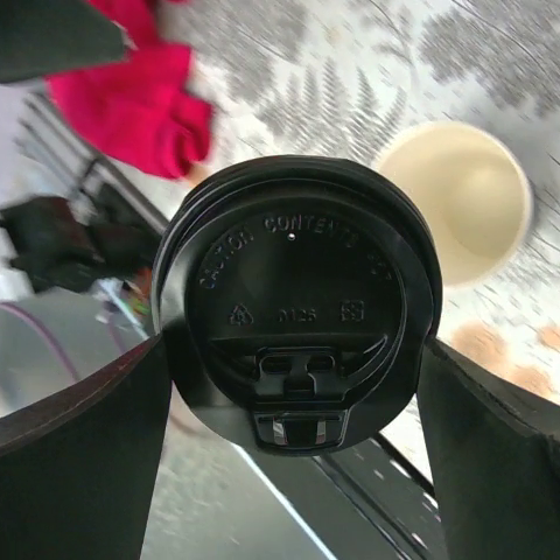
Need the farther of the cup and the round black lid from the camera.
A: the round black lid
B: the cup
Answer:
B
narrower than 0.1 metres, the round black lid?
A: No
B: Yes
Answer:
B
